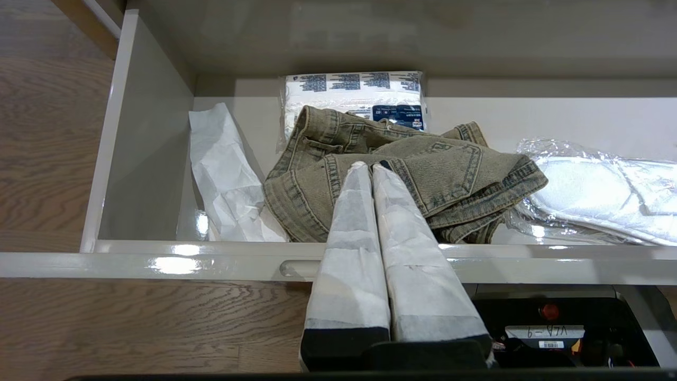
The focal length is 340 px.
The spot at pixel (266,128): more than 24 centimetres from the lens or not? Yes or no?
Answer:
yes
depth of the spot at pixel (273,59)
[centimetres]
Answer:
47.8
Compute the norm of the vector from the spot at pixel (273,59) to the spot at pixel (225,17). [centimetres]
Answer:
9.3
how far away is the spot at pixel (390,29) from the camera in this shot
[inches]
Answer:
16.4
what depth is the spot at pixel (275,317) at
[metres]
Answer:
0.828
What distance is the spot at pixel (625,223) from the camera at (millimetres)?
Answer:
432
